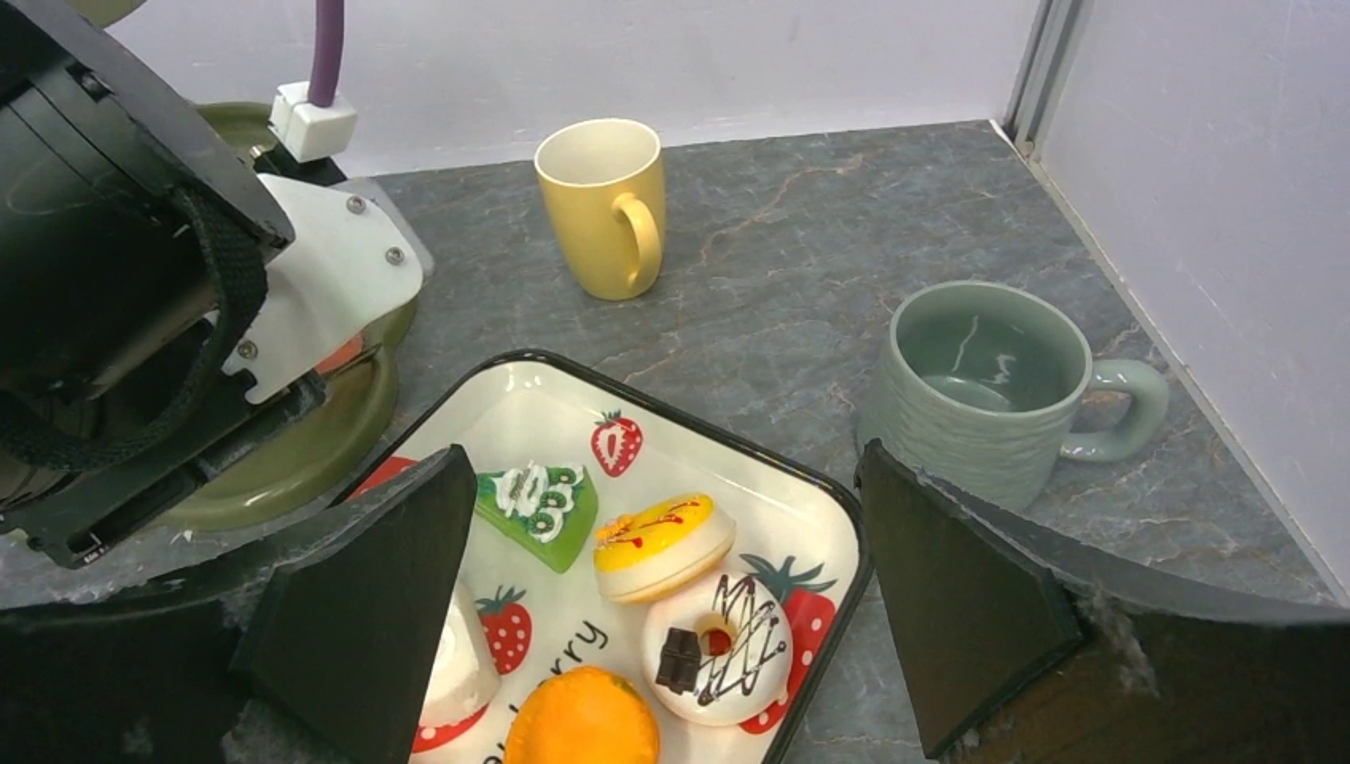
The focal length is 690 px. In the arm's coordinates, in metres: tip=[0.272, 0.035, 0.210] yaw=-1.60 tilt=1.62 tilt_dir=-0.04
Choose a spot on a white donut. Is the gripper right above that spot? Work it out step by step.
White donut: pixel (723, 604)
Where the gripper would land: (704, 709)
Error right in the image ≈ 0.010 m
Error up in the image ≈ 0.042 m
Image right, in the arm's axes = (cos(yaw), sin(yaw)) = (cos(-1.60), sin(-1.60)) = (-0.029, -1.000)
Image up, in the arm's axes = (-sin(yaw), cos(yaw)) = (1.000, -0.029)
Move = error right × image right + error up × image up = 0.010 × (-0.029, -1.000) + 0.042 × (1.000, -0.029) = (0.042, -0.011) m
Goal = tip + move = (0.272, 0.035) + (0.042, -0.011) = (0.314, 0.024) m
Distance to move = √(0.042² + (-0.011)²) = 0.043 m
Lined up (within 0.02 m)? 0.043 ≥ 0.02, so no
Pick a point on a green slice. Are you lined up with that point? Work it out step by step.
Green slice: pixel (537, 502)
Where the gripper would land: (704, 709)
Error right in the image ≈ -0.079 m
Error up in the image ≈ 0.095 m
Image right, in the arm's axes = (cos(yaw), sin(yaw)) = (cos(-1.60), sin(-1.60)) = (-0.029, -1.000)
Image up, in the arm's axes = (-sin(yaw), cos(yaw)) = (1.000, -0.029)
Move = error right × image right + error up × image up = -0.079 × (-0.029, -1.000) + 0.095 × (1.000, -0.029) = (0.097, 0.076) m
Goal = tip + move = (0.272, 0.035) + (0.097, 0.076) = (0.369, 0.111) m
Distance to move = √(0.097² + 0.076²) = 0.123 m
Lined up (within 0.02 m)? 0.123 ≥ 0.02, so no
